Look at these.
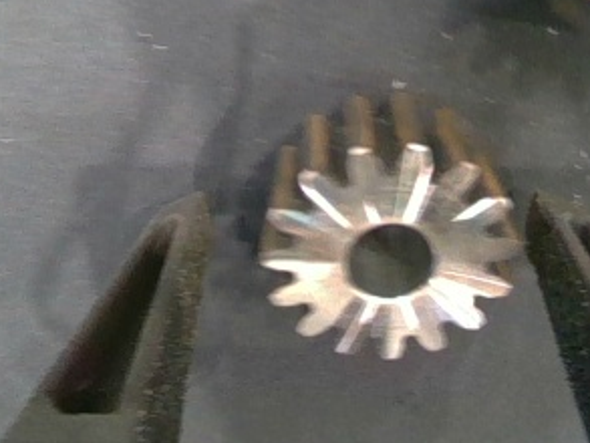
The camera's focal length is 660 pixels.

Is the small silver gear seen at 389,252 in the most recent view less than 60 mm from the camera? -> No
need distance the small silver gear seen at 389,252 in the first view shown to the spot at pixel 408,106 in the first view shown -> 27 mm
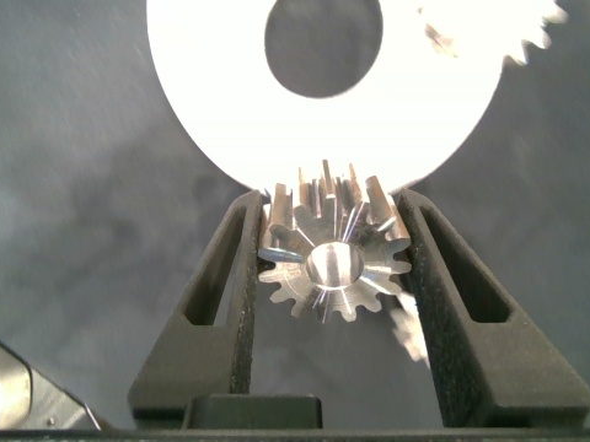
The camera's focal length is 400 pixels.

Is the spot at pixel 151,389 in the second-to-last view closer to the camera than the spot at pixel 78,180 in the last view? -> Yes
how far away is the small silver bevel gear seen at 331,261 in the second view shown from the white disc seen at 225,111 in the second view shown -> 94 mm
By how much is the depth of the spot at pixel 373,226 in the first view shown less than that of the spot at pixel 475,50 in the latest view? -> 45 mm
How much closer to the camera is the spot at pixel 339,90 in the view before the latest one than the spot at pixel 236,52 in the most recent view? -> 44 mm
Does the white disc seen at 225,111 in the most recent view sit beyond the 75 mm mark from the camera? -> Yes
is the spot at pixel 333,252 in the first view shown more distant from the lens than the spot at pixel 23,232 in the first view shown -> No
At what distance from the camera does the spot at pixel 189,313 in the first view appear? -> 101 mm
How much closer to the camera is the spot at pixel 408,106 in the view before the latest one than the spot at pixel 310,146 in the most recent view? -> 57 mm
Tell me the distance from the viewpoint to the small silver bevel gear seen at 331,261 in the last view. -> 105 mm
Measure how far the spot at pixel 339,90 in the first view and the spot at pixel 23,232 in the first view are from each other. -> 71 mm
